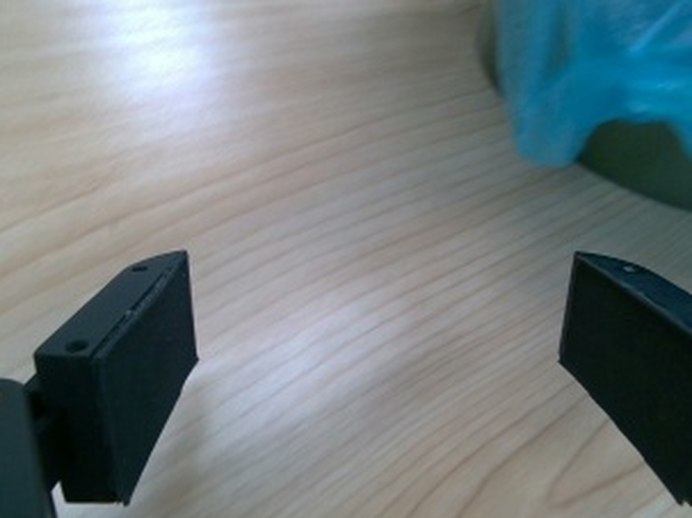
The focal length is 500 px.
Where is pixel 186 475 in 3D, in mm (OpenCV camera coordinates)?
(-35, 48, 108)

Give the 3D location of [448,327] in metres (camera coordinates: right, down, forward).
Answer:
(0.029, 0.019, 0.141)

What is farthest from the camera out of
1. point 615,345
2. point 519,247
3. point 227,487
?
point 519,247

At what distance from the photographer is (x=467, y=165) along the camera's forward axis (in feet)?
0.588

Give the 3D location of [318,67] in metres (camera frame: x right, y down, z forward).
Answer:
(-0.011, -0.076, 0.195)

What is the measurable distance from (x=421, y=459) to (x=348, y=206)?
0.256 feet

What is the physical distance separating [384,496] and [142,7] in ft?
0.650

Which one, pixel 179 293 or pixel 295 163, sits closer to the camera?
pixel 179 293

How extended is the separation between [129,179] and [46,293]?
0.139 feet

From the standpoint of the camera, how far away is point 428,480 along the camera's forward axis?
11.7 centimetres

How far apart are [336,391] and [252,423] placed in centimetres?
2.2

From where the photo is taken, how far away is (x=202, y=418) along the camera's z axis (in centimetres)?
11.5

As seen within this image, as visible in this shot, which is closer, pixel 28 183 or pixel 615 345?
pixel 615 345

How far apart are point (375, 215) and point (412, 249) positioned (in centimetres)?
1.6

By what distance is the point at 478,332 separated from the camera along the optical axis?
142mm

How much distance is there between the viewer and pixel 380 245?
152 mm

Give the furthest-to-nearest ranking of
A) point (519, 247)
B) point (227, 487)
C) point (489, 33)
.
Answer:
point (489, 33) > point (519, 247) > point (227, 487)

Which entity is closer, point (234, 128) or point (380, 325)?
point (380, 325)

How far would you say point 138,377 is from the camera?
0.072m

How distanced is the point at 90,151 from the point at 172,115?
3.0cm

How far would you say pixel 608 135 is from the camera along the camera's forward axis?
0.176 metres

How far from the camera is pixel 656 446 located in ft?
0.219

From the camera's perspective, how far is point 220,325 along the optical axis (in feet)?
0.423
